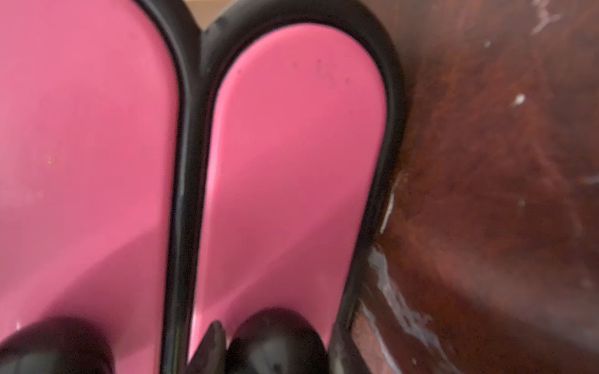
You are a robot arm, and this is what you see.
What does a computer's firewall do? Filters network traffic to block unwanted connections
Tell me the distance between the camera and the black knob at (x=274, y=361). ~8 centimeters
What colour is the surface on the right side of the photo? Dark reddish-brown
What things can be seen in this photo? Pink panels with dark rims, rounded dark shapes at the bottom edge, and a glossy mottled surface
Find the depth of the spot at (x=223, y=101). ~7 centimeters
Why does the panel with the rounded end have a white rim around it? The rim around it is actually black, not white.
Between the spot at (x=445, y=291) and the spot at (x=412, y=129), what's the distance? ~4 centimeters
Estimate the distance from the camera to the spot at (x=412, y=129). ~9 centimeters
